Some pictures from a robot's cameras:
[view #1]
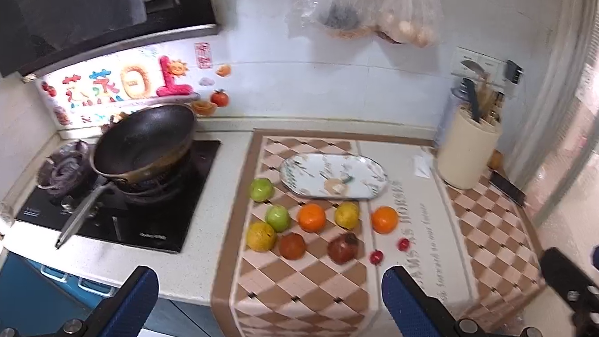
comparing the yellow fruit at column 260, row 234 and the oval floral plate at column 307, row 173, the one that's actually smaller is the yellow fruit.
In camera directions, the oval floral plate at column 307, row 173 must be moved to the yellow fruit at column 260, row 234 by 12 centimeters to the left, 13 centimeters down and 17 centimeters back.
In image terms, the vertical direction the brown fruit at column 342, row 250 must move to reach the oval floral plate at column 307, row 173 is up.
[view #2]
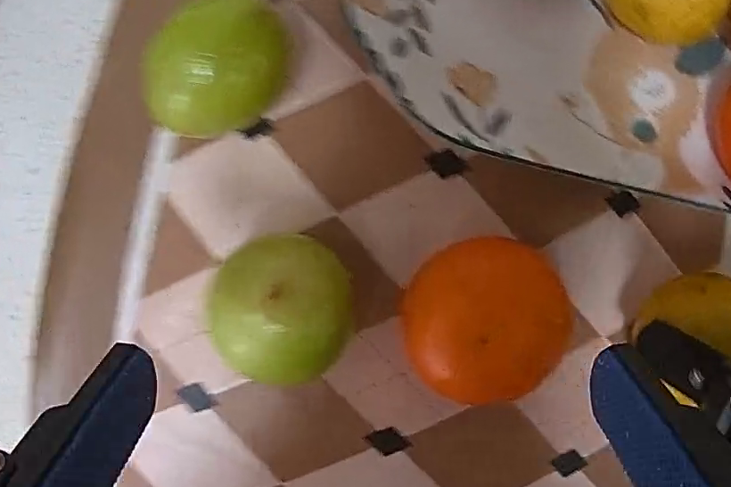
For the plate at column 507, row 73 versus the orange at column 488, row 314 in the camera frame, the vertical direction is up.
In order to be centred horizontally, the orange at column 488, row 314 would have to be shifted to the left.
